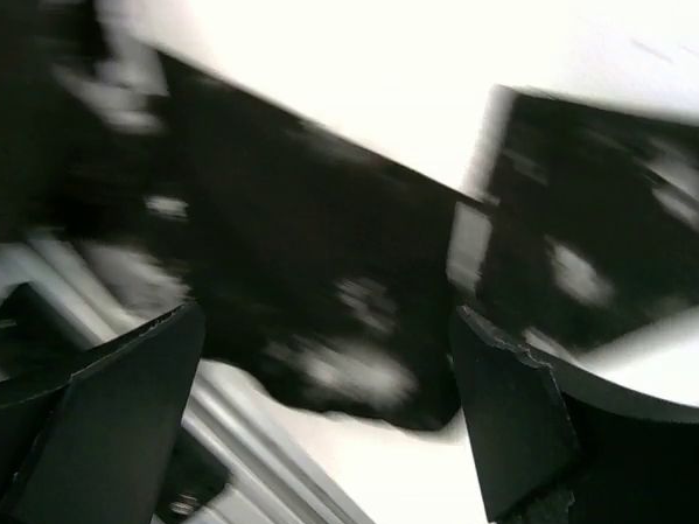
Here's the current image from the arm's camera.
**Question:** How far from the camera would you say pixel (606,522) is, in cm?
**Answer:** 6.8 centimetres

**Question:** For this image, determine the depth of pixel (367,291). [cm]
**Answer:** 26.7 centimetres

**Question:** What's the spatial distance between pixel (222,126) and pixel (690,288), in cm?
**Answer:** 27.2 centimetres

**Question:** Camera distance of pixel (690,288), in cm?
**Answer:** 25.0 centimetres

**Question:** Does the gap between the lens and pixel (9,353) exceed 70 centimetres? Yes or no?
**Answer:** no

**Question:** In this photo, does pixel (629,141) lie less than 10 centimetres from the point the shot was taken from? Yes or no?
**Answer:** no

